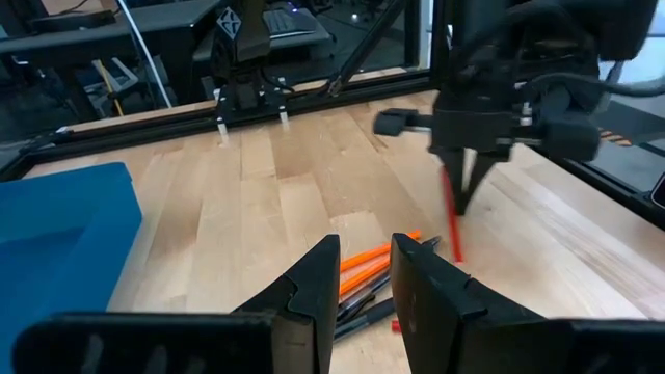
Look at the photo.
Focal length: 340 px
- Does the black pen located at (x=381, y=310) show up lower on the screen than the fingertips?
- yes
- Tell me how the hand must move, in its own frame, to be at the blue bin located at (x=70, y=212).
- 314 millimetres to the left / 98 millimetres down / 251 millimetres forward
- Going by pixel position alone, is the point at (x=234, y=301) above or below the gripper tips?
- below
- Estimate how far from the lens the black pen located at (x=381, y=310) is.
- 249 millimetres
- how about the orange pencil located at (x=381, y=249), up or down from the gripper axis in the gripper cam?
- down
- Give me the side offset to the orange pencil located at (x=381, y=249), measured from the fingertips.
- 31 millimetres to the right
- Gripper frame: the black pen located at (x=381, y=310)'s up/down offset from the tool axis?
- 113 millimetres down
